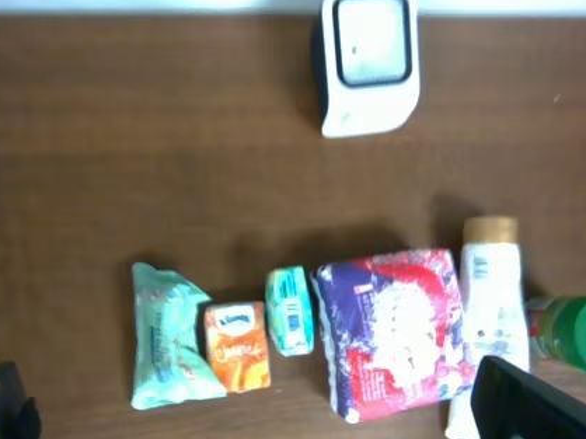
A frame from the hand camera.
In the gripper's own coordinates, how far up or down is the white barcode scanner from its approach axis? Tell me briefly. -> 3.9 cm up in the tool frame.
Looking down the gripper's axis, how far ahead of the tips is the white barcode scanner? Tell me briefly. -> Around 37.1 cm to go.
Determine the axial distance between the fingertips and the orange box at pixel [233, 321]. Tell me briefly. -> 25.9 cm more.
